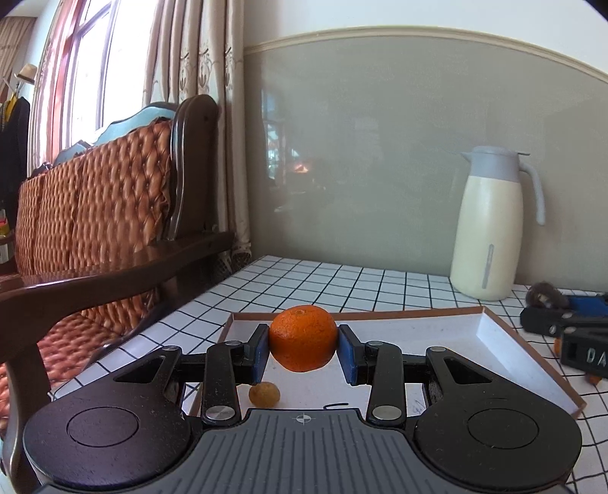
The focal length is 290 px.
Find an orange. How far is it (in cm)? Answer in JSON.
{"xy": [303, 335], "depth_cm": 13.0}
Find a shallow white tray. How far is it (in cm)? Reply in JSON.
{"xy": [475, 333], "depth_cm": 32.8}
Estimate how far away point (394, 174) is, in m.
0.574
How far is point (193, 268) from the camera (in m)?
0.580
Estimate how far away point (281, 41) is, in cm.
55.6
